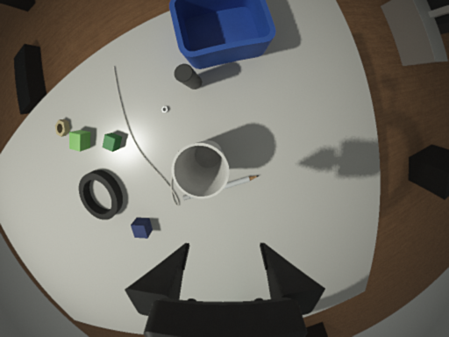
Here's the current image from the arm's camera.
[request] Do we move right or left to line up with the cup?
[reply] left
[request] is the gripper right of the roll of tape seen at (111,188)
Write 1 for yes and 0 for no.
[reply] 1
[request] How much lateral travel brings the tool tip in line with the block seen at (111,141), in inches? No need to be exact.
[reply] 8 left
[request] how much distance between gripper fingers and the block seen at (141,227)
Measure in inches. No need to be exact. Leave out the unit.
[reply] 9
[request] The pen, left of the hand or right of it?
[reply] right
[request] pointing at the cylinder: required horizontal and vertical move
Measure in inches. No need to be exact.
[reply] 2 left and 6 up
